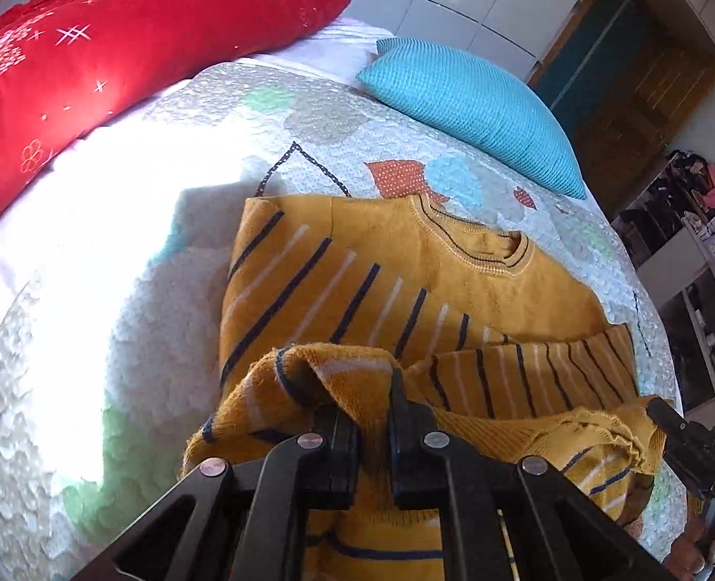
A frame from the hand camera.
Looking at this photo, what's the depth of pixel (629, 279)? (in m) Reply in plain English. Pixel (629, 279) appears at a camera distance of 0.409 m.
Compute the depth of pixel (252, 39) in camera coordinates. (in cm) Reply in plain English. The distance between the lens and pixel (252, 39) is 38.4 cm.
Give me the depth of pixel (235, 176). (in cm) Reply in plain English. Pixel (235, 176) lies at roughly 26.1 cm from the camera.
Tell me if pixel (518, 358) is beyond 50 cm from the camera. no
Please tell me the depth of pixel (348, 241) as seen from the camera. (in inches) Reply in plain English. Pixel (348, 241) sits 9.9 in from the camera.
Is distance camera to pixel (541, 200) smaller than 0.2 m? no
